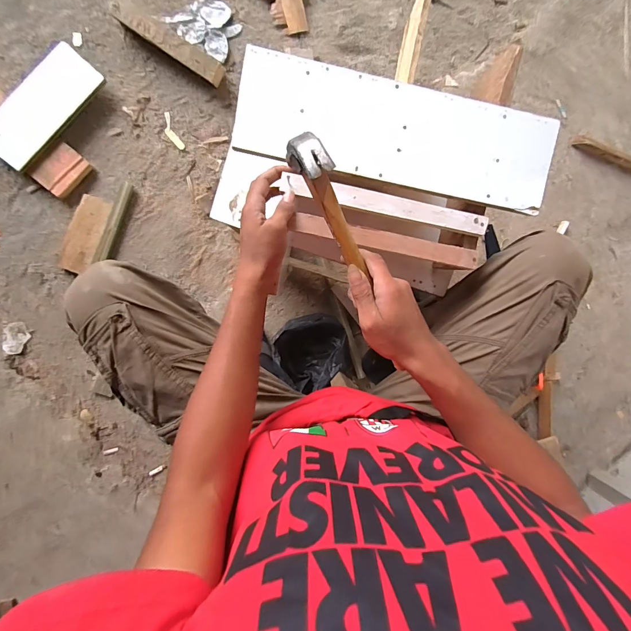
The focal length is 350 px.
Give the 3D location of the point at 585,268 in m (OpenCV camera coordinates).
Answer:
(0.350, -0.060, 0.435)

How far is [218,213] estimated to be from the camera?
591 millimetres

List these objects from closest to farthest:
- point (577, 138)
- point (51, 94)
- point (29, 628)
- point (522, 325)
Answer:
point (29, 628) < point (522, 325) < point (51, 94) < point (577, 138)

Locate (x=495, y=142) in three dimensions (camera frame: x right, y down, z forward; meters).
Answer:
(0.233, -0.222, 0.441)

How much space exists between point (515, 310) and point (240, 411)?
1.228 ft

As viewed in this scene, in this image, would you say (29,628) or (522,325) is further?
(522,325)

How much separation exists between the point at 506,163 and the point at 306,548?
483 millimetres

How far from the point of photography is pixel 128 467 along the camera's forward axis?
0.824 m

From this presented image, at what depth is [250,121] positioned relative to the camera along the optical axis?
1.419ft

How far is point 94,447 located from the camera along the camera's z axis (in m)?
0.803

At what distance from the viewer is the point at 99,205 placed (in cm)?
78.9

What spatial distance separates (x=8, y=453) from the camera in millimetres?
776

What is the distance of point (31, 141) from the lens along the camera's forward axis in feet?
2.450

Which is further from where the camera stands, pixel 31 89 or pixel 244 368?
pixel 31 89

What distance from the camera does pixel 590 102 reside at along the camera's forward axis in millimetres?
861

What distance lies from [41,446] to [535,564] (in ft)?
3.094

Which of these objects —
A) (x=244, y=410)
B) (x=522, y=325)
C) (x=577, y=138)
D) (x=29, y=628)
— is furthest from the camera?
(x=577, y=138)

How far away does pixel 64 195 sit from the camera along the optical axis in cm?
77.2

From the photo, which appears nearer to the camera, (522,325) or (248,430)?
(248,430)

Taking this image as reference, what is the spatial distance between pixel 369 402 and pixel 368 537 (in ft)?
0.857

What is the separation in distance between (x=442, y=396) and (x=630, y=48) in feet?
3.680

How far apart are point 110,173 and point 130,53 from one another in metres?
0.264

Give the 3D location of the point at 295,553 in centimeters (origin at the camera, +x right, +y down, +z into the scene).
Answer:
(-1.1, 14.3, 20.4)
